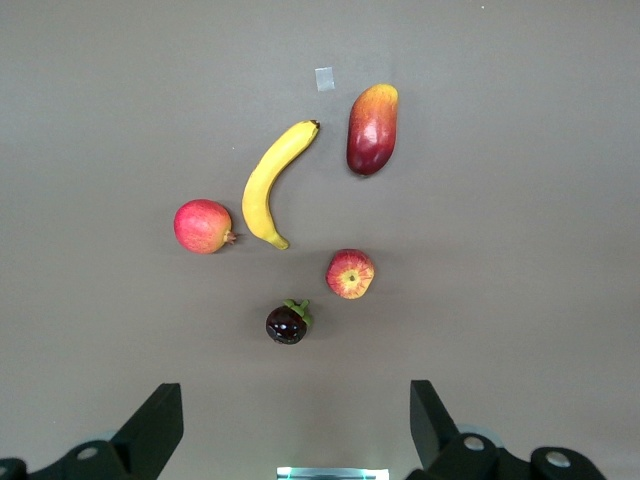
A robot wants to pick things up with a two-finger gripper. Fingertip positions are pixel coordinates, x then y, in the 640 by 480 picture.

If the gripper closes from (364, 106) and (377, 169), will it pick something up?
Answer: No

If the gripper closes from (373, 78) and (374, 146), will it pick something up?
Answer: No

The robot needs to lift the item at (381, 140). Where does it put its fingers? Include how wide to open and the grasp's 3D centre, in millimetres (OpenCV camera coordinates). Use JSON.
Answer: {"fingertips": [[340, 128], [402, 133]], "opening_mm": 84, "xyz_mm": [66, -154, 528]}

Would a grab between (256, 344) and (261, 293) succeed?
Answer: No

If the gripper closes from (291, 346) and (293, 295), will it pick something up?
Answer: Yes

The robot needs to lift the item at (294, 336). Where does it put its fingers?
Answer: [[262, 312], [315, 327]]

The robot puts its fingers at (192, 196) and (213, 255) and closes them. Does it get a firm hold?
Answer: Yes

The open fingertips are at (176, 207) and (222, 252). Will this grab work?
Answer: Yes

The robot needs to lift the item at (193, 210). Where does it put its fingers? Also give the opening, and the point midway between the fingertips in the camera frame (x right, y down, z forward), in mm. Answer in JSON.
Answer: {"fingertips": [[187, 197], [219, 253]], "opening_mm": 90, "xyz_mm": [-170, -26, 550]}

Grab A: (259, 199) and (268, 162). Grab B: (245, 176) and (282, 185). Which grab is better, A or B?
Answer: B

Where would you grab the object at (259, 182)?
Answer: [[246, 173], [284, 184]]

